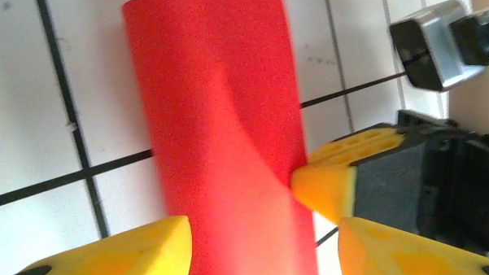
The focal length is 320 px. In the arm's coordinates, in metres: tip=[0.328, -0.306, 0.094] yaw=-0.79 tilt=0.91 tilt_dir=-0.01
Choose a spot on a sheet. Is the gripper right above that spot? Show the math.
Sheet: at (220, 122)
Where the gripper would land: (147, 203)
Gap right in the image ≈ 0.020 m
Gap up in the image ≈ 0.038 m
Image right, in the arm's axes = (cos(yaw), sin(yaw)) = (cos(-0.79), sin(-0.79)) = (0.704, -0.710)
Image up, in the arm's axes = (-sin(yaw), cos(yaw)) = (0.710, 0.704)
Move = gap right * image right + gap up * image up = 0.020 * (0.704, -0.710) + 0.038 * (0.710, 0.704) = (0.041, 0.013) m
Goal = tip + move = (0.328, -0.306) + (0.041, 0.013) = (0.369, -0.293) m
Length of the move = sqrt(0.041^2 + 0.013^2) = 0.043 m
Lined up (within 0.02 m)? 0.043 >= 0.02, so no
